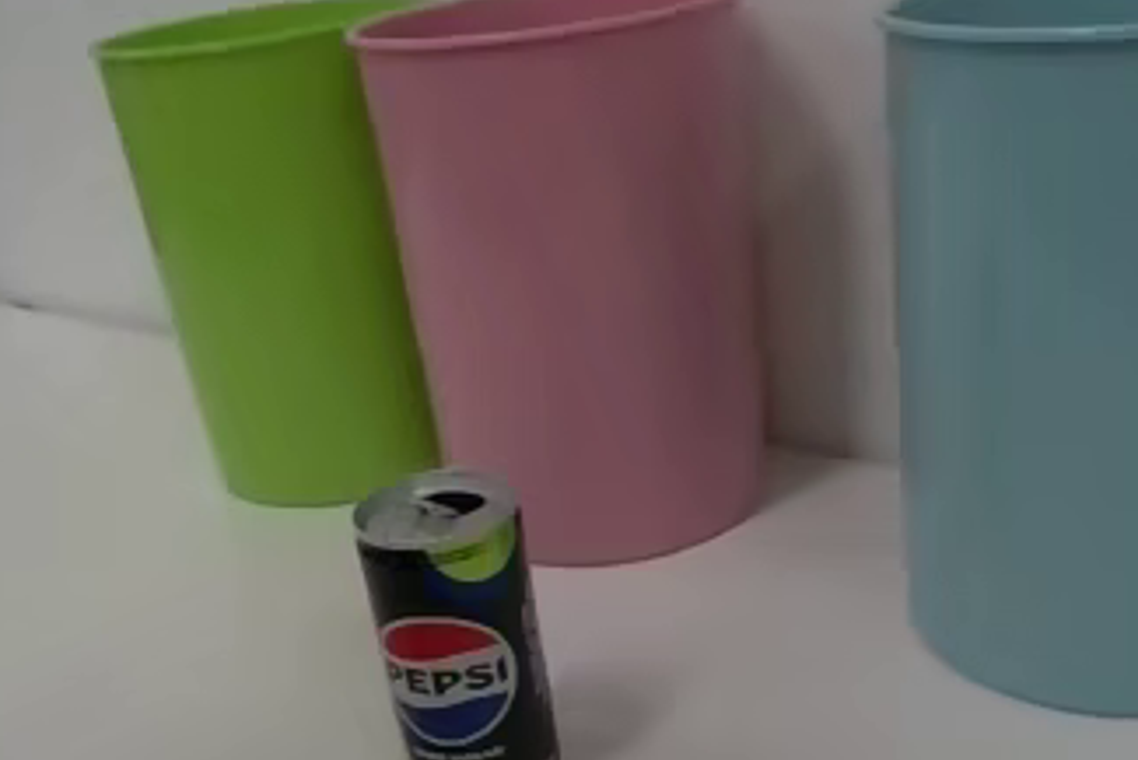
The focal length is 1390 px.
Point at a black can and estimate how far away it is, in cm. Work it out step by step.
Position in the image: (446, 576)
Endpoints: (384, 656), (532, 626)
Span in pixels = √((532 − 384)² + (656 − 626)²) = 151 px
Actual span ≈ 4.7 cm
Depth = focal length × actual span ÷ span in pixels = 1390 × 4.7 ÷ 151 = 43.3 cm
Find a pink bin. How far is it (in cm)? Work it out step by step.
Position in the image: (576, 239)
Endpoints: (410, 294), (751, 254)
Span in pixels = √((751 − 410)² + (294 − 254)²) = 343 px
Actual span ≈ 14.3 cm
Depth = focal length × actual span ÷ span in pixels = 1390 × 14.3 ÷ 343 = 58.0 cm
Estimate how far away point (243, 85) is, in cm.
58.6
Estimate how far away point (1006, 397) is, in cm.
42.9
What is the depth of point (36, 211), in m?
0.960
